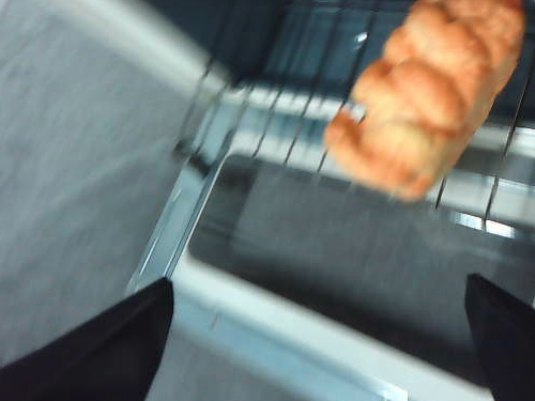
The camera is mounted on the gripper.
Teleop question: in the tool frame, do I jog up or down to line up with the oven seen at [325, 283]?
Down.
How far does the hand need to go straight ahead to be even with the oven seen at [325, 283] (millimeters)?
About 173 mm.
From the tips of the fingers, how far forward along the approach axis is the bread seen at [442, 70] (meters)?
About 0.105 m.
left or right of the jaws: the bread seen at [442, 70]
Right.
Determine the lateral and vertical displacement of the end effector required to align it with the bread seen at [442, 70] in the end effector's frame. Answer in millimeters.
Right 52 mm; up 40 mm.
